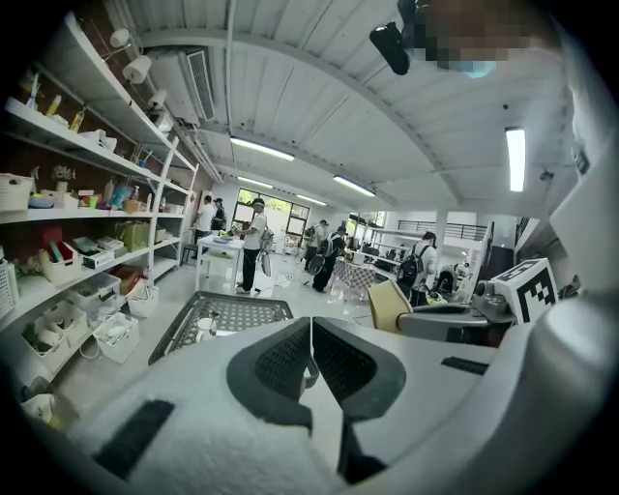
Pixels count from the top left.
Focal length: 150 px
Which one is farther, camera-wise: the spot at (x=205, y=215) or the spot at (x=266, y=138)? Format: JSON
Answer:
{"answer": "spot at (x=205, y=215)"}
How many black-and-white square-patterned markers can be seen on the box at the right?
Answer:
There is one patterned marker visible on the box.
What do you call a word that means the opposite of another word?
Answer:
An antonym
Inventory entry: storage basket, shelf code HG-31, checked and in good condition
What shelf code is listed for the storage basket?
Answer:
HG-31
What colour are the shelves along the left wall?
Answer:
White
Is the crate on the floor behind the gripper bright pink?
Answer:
No, the crate on the floor is dark grey.
